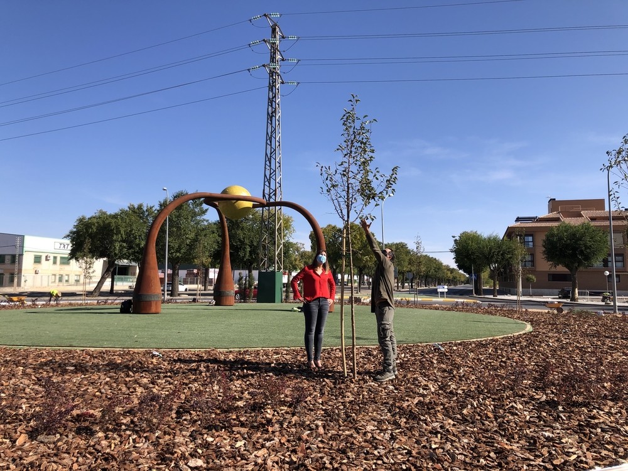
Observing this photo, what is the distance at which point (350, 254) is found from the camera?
5613 mm

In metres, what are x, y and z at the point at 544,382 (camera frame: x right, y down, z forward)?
(3.20, 2.04, 5.86)

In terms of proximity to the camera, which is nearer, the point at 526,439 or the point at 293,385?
the point at 526,439

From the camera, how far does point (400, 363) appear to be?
22.5 ft

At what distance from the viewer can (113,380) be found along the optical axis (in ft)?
18.7

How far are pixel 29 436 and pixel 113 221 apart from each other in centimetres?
3637

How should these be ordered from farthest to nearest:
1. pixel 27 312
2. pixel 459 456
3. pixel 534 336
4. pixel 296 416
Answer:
pixel 27 312 → pixel 534 336 → pixel 296 416 → pixel 459 456

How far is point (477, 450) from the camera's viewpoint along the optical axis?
375cm

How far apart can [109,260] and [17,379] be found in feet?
118

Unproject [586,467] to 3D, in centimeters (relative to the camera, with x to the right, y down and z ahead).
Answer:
(222, 189, 344)

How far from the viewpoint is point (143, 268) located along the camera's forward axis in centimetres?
1435

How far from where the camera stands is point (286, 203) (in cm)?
1891

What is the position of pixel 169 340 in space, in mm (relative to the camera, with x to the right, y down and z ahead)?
(-3059, 2210, 8906)

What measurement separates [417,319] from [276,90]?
1641cm

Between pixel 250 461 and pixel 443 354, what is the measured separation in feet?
16.8

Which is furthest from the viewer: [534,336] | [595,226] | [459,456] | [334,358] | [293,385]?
[595,226]

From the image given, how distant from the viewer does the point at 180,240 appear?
40.3m

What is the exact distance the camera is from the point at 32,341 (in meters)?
8.70

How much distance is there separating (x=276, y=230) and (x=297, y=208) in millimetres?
4985

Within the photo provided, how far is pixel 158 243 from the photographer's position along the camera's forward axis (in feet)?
128

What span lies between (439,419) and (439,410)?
0.88ft

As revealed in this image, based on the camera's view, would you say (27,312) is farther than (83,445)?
Yes
